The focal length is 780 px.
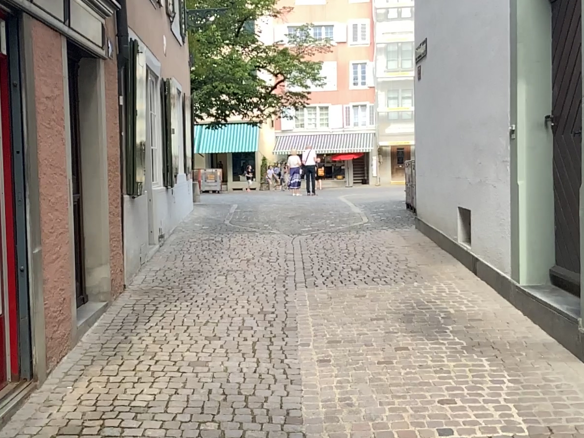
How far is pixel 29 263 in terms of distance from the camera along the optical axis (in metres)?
4.47

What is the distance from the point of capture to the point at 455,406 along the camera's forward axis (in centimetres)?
409

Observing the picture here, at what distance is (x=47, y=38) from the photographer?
4796 mm

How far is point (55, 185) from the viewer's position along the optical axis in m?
4.82

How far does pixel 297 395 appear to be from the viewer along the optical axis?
4.33 metres

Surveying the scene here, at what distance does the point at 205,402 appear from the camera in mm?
4209

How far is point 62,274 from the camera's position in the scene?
16.2 ft

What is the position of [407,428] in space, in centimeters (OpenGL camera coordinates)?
(55, -101, -383)

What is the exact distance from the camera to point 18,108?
434 cm

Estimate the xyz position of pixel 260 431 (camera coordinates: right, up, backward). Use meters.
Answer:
(-0.15, -1.03, -3.81)

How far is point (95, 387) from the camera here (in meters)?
4.40

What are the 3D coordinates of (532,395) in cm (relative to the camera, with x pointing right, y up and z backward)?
(126, -92, -419)
